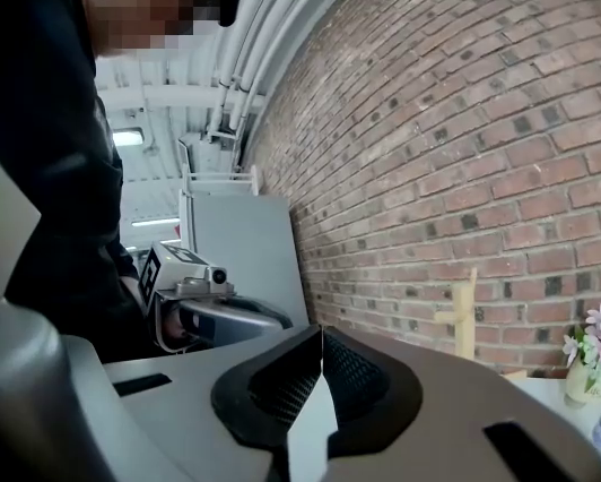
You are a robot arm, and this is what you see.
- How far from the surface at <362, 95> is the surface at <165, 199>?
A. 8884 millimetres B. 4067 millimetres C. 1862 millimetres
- B
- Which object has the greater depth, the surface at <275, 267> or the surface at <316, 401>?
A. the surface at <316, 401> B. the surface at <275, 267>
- B
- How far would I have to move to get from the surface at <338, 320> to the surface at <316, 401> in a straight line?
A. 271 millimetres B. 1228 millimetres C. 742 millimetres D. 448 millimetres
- D
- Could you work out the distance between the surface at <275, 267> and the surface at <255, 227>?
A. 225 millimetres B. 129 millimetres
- A
